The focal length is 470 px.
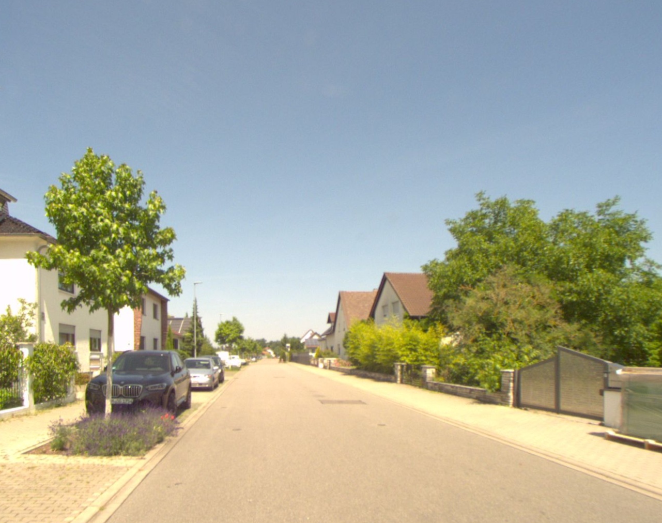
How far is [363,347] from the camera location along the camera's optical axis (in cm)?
2848

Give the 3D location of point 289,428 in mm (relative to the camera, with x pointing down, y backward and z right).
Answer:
(3679, -9963, -955)

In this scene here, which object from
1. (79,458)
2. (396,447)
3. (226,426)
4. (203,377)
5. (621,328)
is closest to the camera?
(79,458)

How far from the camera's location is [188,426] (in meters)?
10.3

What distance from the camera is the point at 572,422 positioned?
10532 millimetres

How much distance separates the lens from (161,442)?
7.49 metres

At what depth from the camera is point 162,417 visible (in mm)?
8721

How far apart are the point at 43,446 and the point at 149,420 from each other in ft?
6.44

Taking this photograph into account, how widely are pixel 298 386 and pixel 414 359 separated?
225 inches

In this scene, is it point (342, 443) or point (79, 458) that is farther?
point (342, 443)

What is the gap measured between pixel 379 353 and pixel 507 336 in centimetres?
1082

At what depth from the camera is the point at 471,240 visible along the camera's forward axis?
27.1 metres

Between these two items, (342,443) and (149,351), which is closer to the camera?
(342,443)

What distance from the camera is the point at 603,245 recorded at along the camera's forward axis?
24.6 meters

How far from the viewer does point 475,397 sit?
48.1ft

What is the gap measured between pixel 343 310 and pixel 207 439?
4991 centimetres

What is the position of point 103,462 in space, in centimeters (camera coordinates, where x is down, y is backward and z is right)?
(297, -625, -343)

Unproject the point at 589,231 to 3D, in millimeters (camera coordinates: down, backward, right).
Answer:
(-1208, -26314, 12628)

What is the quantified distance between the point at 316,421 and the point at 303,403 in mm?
4154

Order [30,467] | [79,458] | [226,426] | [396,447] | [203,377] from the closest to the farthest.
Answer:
[30,467], [79,458], [396,447], [226,426], [203,377]

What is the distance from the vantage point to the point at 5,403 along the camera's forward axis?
33.5ft

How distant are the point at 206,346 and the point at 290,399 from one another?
36974 millimetres

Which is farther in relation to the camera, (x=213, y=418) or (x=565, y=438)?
(x=213, y=418)
